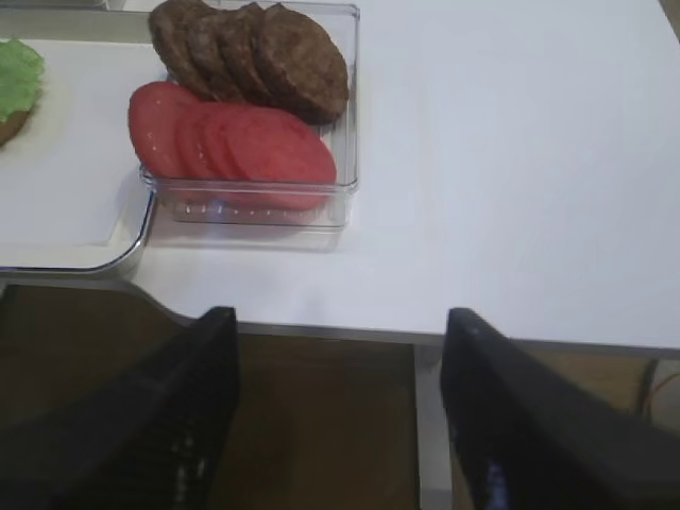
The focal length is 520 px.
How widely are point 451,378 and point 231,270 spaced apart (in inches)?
9.49

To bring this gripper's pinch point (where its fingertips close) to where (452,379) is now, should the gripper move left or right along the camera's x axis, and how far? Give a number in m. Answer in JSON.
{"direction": "right", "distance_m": 0.023}

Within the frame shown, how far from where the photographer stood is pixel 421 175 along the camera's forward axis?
38.3 centimetres

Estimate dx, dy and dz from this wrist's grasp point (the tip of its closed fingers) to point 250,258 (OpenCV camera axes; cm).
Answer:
(-6.0, -1.2, 21.5)

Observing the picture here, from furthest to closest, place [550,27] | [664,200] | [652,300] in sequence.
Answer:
[550,27] > [664,200] > [652,300]

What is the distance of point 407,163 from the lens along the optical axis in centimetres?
39.0

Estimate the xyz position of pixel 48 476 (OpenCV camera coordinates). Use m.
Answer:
(-0.030, 0.024, 0.052)

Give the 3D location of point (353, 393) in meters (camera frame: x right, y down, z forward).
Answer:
(0.021, 0.316, 1.061)

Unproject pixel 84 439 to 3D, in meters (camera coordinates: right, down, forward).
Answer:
(-0.031, 0.024, 0.063)

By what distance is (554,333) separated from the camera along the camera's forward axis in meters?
0.316

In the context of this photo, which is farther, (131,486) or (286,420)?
(286,420)

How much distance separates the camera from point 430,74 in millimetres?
447

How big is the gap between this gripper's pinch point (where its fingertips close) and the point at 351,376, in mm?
994

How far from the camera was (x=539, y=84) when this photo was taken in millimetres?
445

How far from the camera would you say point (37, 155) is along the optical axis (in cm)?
37.8

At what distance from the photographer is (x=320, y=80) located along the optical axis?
0.397 m

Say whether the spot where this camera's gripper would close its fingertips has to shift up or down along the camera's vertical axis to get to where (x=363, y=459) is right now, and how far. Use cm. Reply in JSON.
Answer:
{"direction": "down", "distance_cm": 39.4}

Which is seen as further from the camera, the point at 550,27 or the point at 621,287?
the point at 550,27

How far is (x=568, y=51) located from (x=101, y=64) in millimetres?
408

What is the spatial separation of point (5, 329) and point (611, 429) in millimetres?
1321

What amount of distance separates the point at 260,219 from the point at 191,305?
0.071m

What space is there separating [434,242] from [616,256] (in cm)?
12.2

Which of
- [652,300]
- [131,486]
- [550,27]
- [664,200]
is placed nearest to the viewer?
[131,486]

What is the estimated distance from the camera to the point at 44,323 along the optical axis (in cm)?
113.8

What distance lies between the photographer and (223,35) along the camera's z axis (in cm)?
36.5

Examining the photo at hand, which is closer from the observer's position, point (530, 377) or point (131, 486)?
point (131, 486)

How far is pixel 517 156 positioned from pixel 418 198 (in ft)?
0.296
